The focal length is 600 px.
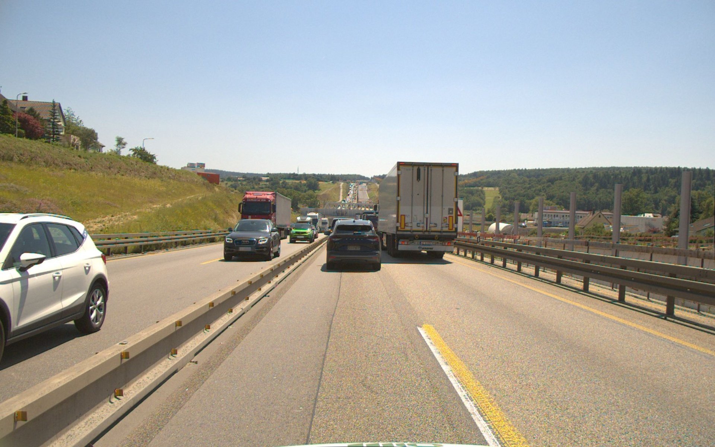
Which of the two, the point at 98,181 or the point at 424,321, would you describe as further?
the point at 98,181

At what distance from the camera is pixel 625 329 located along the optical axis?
30.0 feet

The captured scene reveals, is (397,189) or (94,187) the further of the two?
(94,187)

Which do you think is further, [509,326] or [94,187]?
[94,187]

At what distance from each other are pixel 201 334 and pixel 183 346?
0.72m

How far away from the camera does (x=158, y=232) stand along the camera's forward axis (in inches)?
1221

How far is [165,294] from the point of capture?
12.5 meters

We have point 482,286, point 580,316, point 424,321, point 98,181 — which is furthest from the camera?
point 98,181

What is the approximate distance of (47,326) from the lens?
673 centimetres

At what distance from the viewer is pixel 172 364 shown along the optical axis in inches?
232

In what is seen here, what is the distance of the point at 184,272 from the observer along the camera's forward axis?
1759 centimetres

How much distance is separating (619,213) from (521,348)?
19165mm

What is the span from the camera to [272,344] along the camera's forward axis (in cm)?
741

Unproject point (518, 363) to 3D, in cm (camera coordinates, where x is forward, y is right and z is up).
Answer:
(666, 171, -152)

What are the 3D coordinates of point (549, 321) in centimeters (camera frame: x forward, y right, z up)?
(956, 296, -154)

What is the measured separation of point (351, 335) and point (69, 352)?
3.43m

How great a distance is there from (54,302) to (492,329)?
580 centimetres

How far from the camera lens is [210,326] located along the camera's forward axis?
7.63 m

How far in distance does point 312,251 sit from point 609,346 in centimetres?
2177

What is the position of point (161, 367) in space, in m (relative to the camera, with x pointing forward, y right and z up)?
(5.70, -1.92, -1.33)

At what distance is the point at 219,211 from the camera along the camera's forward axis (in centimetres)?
7835

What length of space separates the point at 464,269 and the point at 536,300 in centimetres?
788

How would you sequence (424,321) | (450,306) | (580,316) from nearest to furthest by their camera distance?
(424,321), (580,316), (450,306)
